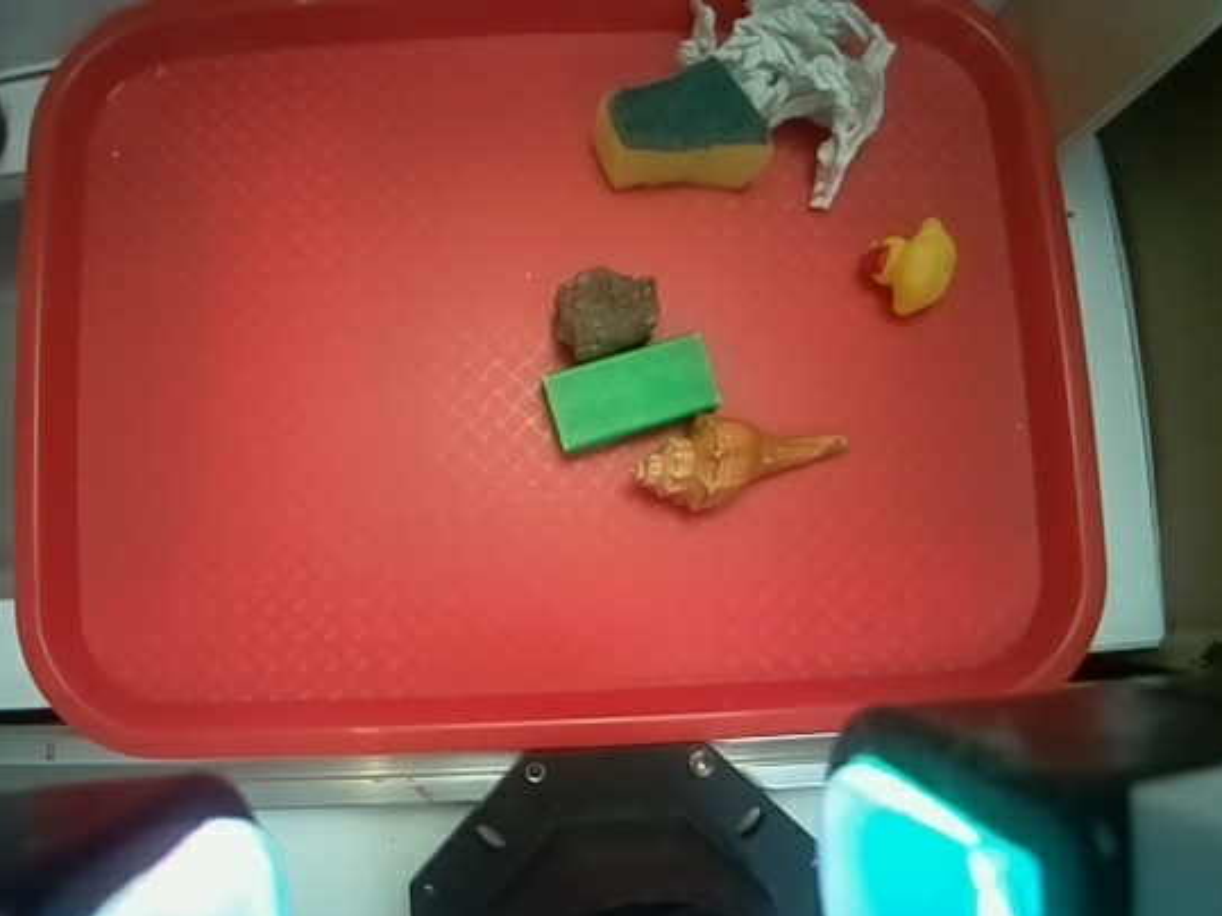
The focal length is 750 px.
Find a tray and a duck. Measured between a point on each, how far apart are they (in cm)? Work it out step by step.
Tray: pixel (282, 456), depth ~ 28.8 cm
Duck: pixel (914, 266), depth ~ 27.1 cm
Difference across the image ~ 24.9 cm
Depth difference = 28.8 - 27.1 = 1.7 cm
Straight-line distance = sqrt(difference across the image**2 + depth difference**2) = sqrt(24.9**2 + 1.7**2) = 25.0 cm
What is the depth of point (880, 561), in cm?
28.8
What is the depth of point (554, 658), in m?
0.28
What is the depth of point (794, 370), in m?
0.29
